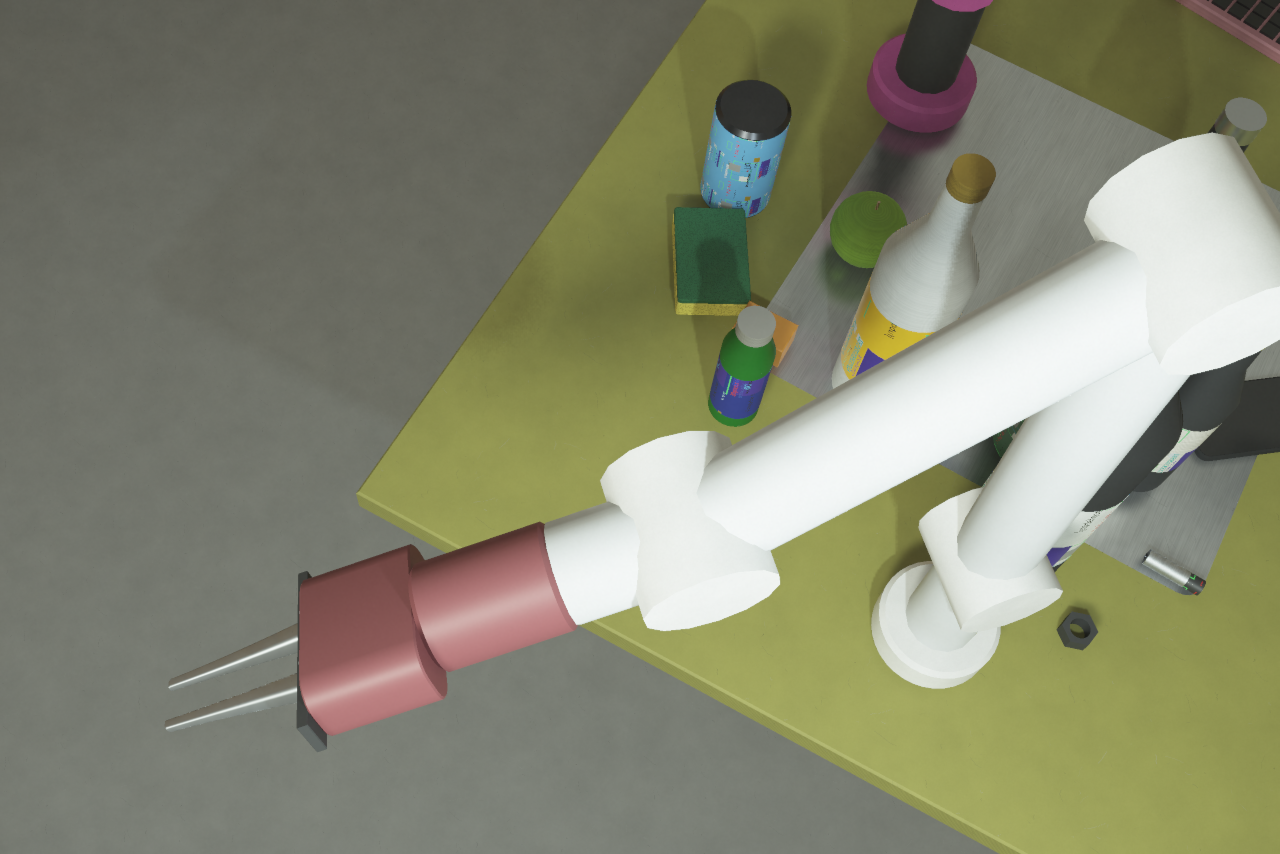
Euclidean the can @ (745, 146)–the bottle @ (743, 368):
212mm
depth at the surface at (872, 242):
1206mm
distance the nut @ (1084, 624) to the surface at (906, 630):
157mm
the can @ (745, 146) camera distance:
1173mm
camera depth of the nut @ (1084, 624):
1106mm
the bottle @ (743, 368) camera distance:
1086mm
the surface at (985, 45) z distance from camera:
1390mm
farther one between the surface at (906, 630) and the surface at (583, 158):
The surface at (583, 158)
